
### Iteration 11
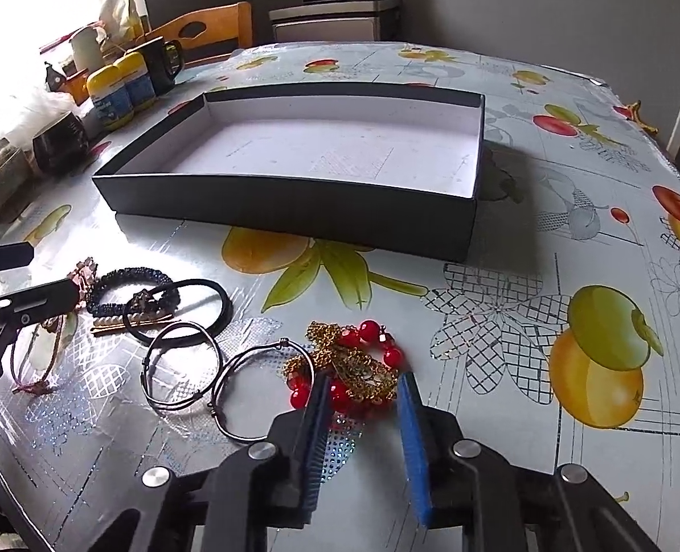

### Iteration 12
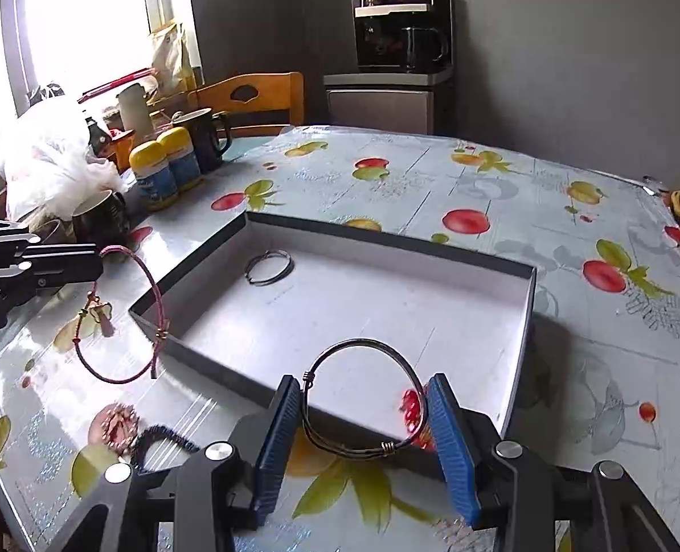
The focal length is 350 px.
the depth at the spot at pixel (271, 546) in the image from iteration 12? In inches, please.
5.8 inches

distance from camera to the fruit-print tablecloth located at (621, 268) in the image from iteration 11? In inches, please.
6.4 inches

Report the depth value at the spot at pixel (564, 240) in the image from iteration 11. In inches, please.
7.2 inches

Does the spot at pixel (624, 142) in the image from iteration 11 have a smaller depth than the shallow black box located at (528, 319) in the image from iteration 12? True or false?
false

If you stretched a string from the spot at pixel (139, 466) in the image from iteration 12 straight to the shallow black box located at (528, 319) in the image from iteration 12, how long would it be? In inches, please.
11.1 inches

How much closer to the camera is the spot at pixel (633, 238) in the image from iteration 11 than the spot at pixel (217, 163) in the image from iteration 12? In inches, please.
17.7 inches

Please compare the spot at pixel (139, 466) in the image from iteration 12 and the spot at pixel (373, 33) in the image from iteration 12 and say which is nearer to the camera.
the spot at pixel (139, 466) in the image from iteration 12

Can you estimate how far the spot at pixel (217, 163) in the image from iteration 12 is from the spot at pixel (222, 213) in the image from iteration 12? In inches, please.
8.8 inches

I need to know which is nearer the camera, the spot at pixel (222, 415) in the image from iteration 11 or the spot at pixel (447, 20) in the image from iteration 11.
the spot at pixel (222, 415) in the image from iteration 11

